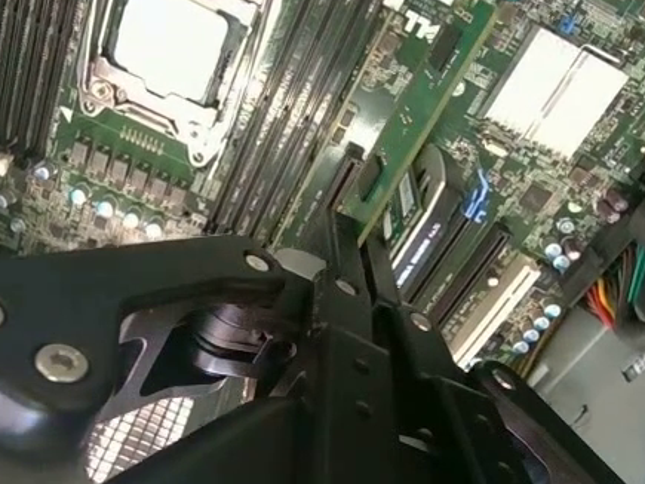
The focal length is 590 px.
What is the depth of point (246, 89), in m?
0.265
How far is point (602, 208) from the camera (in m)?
0.276
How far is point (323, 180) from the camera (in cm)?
28.6
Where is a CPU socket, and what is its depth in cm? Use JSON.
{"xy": [184, 15], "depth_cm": 24.7}
